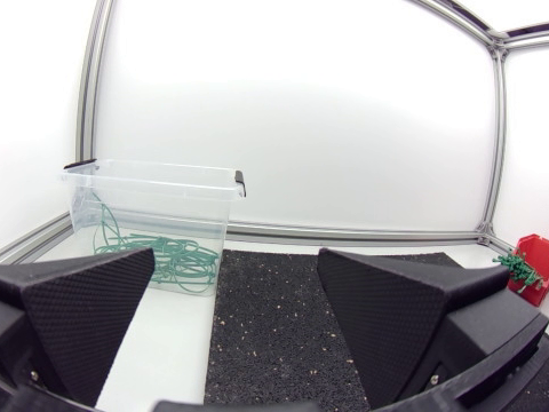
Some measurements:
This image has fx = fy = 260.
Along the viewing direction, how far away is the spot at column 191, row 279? 14.4 in
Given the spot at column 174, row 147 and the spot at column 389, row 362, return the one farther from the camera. the spot at column 174, row 147
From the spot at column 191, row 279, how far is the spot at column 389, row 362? 13.8 in
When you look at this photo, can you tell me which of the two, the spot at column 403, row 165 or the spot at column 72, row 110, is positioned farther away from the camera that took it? the spot at column 403, row 165
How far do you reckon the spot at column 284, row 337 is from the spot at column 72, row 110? 25.1 in
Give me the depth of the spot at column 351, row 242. 26.1 in
